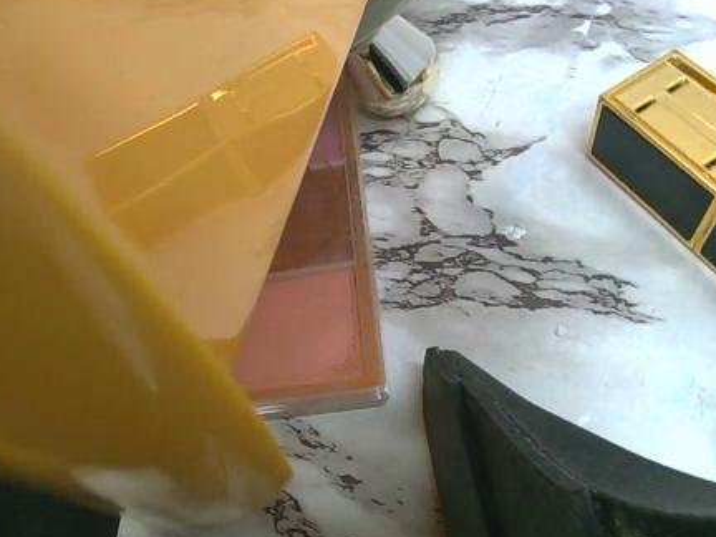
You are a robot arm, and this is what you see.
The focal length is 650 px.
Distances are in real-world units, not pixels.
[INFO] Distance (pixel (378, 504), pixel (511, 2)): 160 millimetres
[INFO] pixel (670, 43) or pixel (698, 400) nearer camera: pixel (698, 400)
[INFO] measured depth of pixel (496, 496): 100 millimetres
